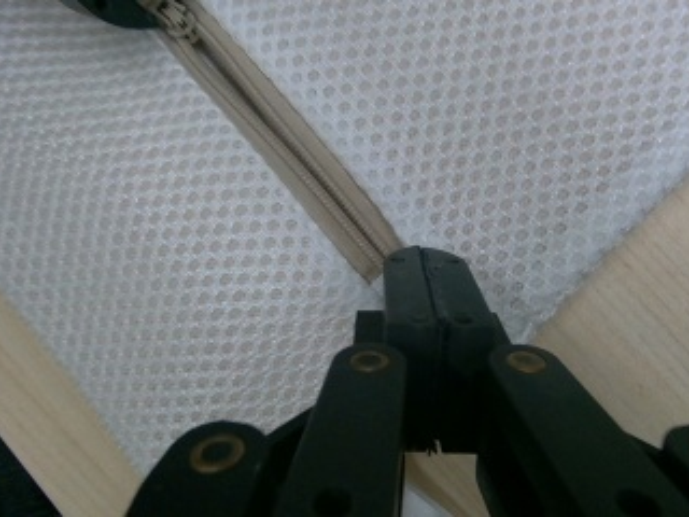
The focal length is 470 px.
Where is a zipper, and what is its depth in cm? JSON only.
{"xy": [345, 212], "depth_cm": 11.8}
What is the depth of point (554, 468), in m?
0.050
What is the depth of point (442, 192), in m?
0.115
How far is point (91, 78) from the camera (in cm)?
12.3
